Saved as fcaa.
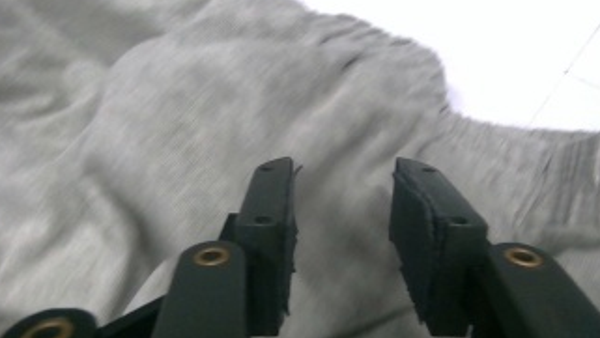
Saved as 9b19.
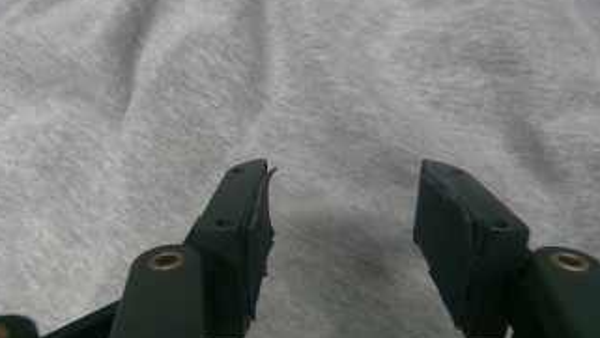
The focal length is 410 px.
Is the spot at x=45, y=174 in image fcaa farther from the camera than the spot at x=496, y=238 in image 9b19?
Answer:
yes
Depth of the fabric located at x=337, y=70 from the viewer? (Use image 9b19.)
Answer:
approx. 160 mm
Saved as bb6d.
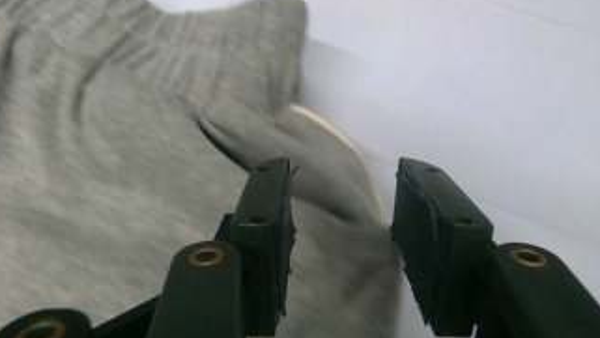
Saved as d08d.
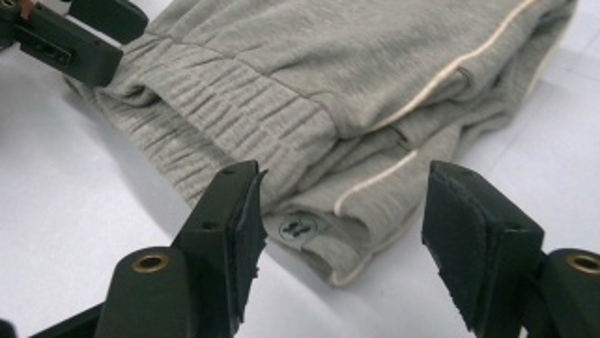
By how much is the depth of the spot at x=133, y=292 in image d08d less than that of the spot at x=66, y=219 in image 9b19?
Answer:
77 mm
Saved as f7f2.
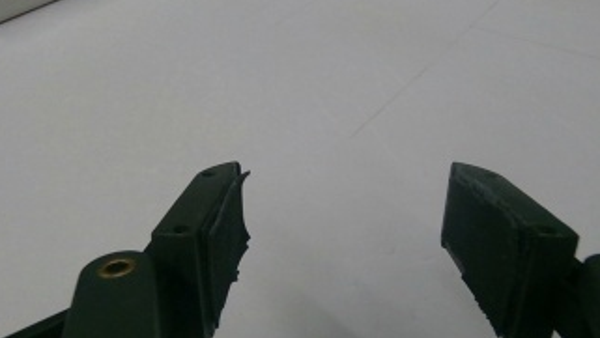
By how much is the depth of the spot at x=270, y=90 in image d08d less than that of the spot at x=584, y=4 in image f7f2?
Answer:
91 mm
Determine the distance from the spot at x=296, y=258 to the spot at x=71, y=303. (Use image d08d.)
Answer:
approx. 99 mm
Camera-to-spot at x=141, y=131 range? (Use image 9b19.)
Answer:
approx. 155 mm
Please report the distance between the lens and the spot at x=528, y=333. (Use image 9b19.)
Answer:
approx. 64 mm
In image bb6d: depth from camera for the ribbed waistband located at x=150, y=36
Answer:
approx. 181 mm
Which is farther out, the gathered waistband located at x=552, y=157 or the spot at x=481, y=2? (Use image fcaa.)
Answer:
the spot at x=481, y=2
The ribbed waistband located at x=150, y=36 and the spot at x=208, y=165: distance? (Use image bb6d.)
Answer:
approx. 74 mm
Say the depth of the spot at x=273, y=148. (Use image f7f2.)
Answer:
approx. 203 mm
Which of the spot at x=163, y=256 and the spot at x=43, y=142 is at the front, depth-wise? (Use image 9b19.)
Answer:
the spot at x=163, y=256
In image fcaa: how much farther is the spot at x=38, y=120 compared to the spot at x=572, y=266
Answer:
approx. 59 mm
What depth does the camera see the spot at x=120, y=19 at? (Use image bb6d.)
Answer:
approx. 184 mm
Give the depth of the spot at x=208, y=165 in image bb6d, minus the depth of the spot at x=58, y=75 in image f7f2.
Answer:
-132 mm
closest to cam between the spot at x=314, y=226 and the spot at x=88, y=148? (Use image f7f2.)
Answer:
the spot at x=314, y=226
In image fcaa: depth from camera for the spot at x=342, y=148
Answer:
approx. 163 mm
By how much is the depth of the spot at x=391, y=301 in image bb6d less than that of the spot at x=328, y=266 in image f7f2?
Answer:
36 mm
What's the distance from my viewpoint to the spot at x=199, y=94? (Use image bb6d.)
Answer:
approx. 166 mm
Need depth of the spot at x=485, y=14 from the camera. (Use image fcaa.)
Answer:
approx. 207 mm
